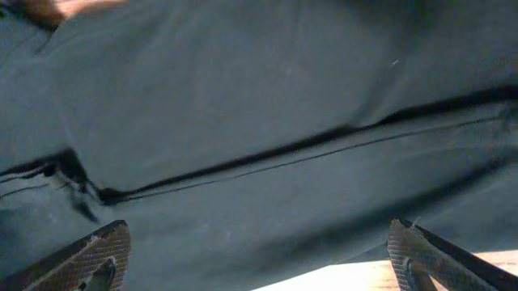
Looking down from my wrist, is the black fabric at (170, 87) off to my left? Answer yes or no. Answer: Yes
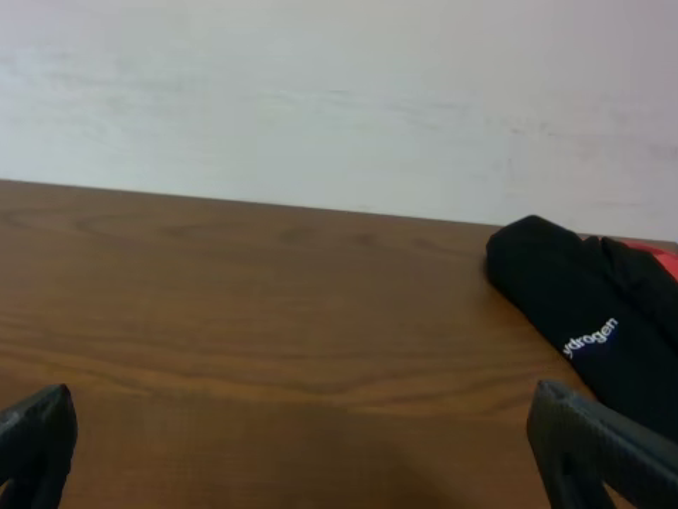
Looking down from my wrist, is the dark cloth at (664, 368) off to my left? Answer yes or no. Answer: No
